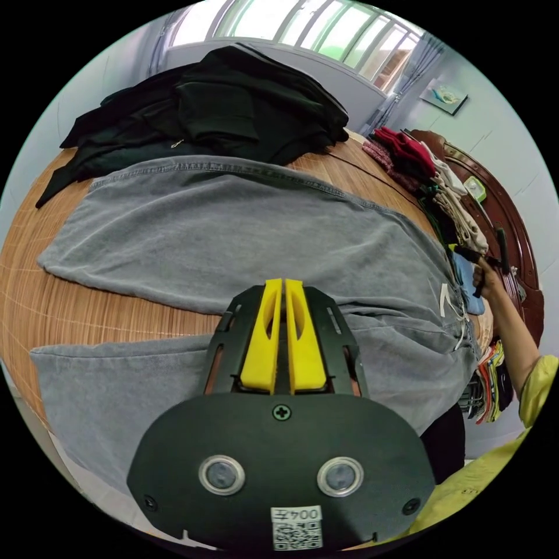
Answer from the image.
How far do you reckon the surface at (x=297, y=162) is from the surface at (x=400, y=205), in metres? The distance is about 0.571 m.
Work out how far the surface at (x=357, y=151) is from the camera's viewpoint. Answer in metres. Somewhere near 0.791 m.
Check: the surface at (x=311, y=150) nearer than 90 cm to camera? yes
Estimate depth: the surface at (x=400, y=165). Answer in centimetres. Looks like 71.3 cm.
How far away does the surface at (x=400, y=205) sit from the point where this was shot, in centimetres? The camera is 63.2 cm from the surface at (x=400, y=205).
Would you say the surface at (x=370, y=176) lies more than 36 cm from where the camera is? yes
